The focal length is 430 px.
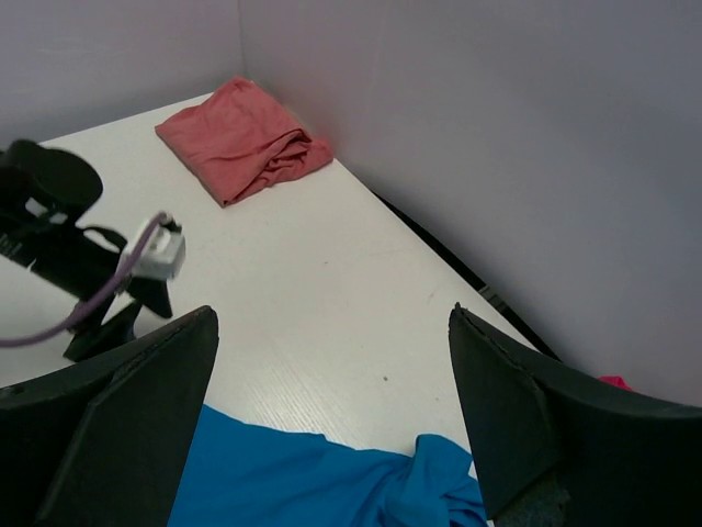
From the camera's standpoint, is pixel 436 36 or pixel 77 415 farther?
pixel 436 36

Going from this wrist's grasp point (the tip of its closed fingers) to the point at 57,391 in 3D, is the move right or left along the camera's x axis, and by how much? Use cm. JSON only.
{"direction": "left", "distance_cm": 4.5}

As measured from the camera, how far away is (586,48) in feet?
1.40

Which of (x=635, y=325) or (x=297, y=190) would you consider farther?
(x=297, y=190)

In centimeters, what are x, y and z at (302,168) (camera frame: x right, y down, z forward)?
(-9.0, -18.6, 78.8)

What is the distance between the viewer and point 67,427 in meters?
0.07

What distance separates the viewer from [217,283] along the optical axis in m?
0.64

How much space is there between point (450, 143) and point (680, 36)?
294 mm

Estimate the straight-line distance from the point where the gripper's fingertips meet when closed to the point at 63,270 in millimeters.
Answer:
368

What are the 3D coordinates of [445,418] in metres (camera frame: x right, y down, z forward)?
(0.123, 0.194, 0.559)

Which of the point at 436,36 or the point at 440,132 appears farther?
the point at 440,132

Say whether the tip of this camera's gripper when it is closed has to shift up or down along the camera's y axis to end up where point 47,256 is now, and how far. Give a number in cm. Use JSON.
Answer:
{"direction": "up", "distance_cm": 2.9}

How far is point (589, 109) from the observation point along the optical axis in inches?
17.75

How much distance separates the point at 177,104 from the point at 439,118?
57.3 centimetres

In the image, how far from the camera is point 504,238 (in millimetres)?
629

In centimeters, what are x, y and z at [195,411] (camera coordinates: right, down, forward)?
(-4.6, 4.2, 12.8)

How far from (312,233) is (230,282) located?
16.0 cm

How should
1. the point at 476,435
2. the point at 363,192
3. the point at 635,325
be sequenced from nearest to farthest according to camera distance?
the point at 476,435
the point at 635,325
the point at 363,192

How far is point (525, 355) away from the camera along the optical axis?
99mm

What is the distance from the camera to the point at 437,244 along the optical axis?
2.488 ft

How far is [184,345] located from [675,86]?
0.47m

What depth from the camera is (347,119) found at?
0.78 metres

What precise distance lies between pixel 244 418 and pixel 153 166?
1.625 ft

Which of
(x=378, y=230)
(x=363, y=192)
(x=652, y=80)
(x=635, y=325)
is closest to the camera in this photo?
(x=652, y=80)

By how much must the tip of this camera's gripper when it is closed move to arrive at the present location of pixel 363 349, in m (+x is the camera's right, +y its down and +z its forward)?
(0.023, 0.095, 0.454)

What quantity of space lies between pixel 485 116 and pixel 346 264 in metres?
0.29

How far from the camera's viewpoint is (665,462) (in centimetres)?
5.1
